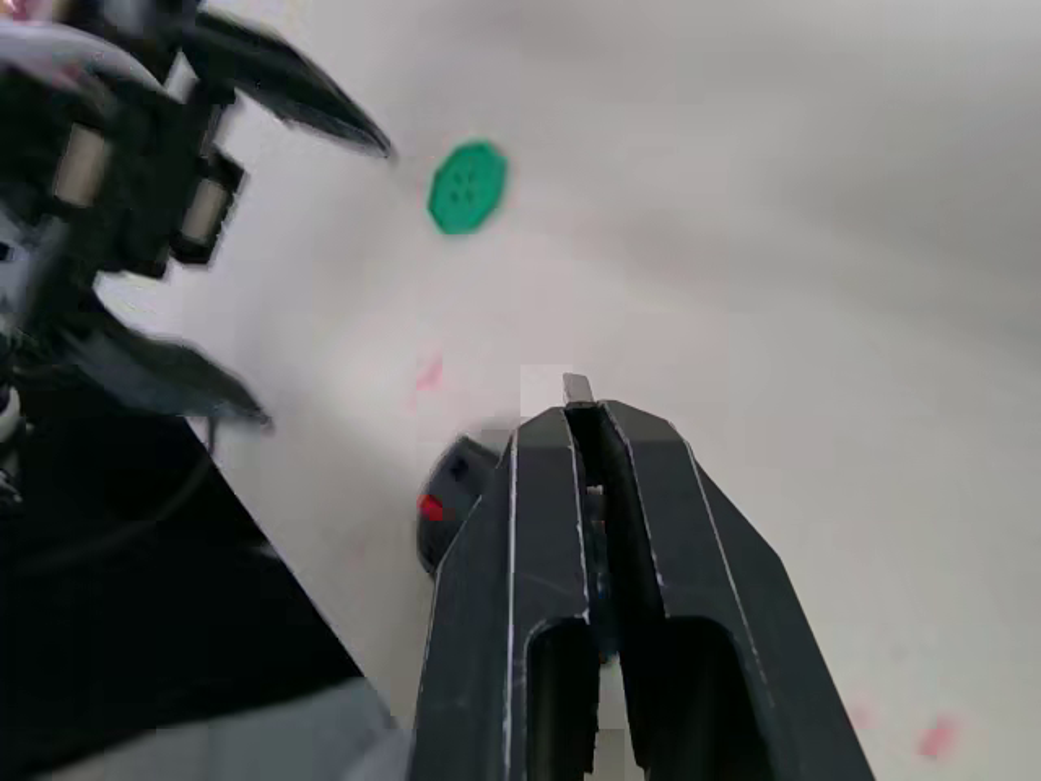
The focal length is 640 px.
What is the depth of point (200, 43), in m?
0.178
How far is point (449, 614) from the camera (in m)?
0.060
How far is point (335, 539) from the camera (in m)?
0.319
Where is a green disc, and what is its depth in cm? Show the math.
Location: (467, 186)
Edge pixels: (434, 220), (500, 155)
Apparent span = √((500 - 434)² + (220 - 155)²) = 93 px
True span ≈ 4.6 cm
Depth = focal length × true span / apparent span = 640 × 4.6 / 93 = 31.7 cm
